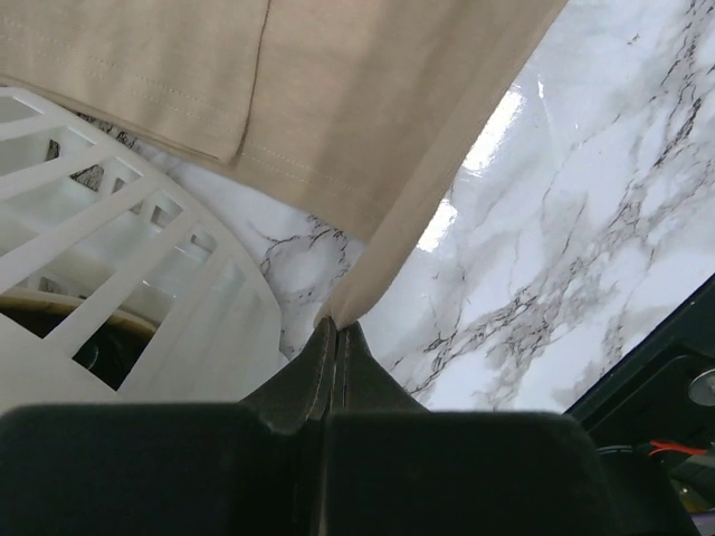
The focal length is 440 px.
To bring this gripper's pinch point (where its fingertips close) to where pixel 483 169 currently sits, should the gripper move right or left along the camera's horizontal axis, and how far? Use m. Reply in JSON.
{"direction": "right", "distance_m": 0.064}

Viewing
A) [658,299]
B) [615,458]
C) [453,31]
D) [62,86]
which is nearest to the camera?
[453,31]

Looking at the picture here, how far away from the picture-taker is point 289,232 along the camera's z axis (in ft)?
0.755

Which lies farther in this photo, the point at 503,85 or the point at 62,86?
the point at 62,86

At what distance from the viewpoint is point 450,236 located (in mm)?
224

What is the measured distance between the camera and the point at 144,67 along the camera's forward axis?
194 mm

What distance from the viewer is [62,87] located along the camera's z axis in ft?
0.657

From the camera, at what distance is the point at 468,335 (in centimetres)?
25.5

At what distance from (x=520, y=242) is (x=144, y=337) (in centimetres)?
18.7

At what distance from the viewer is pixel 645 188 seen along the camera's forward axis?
204 mm

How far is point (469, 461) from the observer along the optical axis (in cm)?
3.0

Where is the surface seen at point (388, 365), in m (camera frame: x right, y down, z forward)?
(0.017, 0.057, 0.271)

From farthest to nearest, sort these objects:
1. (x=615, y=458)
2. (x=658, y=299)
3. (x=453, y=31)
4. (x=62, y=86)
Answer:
1. (x=615, y=458)
2. (x=658, y=299)
3. (x=62, y=86)
4. (x=453, y=31)

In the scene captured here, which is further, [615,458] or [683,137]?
[615,458]

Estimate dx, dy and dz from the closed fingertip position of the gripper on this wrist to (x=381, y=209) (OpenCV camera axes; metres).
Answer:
(0.017, -0.050, 0.066)

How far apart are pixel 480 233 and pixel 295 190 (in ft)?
0.315

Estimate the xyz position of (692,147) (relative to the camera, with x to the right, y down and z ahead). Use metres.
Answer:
(0.148, -0.056, 0.194)

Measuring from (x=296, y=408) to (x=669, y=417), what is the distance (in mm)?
289

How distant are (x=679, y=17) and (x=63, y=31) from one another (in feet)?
0.839

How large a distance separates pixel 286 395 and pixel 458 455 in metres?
0.057

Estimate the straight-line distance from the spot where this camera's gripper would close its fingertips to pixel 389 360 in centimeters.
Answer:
12.7

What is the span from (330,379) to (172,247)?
122 mm

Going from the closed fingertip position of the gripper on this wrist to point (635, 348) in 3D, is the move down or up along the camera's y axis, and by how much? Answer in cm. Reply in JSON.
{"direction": "down", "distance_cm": 2.5}

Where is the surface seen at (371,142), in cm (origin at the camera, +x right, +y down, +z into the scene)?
(0.5, -6.0, 20.1)

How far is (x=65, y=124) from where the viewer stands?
0.193m

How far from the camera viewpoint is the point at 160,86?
0.648ft

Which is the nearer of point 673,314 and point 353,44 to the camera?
point 353,44
